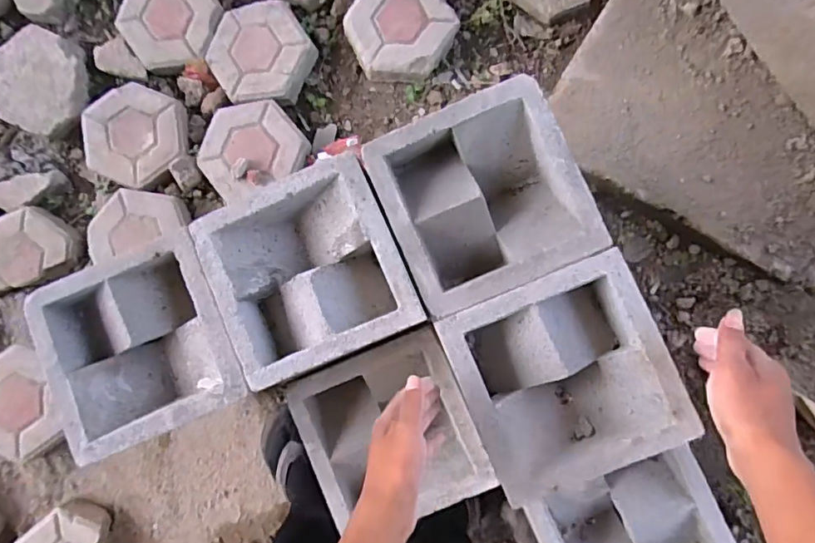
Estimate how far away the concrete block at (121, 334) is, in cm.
60.3
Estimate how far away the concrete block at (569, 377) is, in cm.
55.9
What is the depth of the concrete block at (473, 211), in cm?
58.2
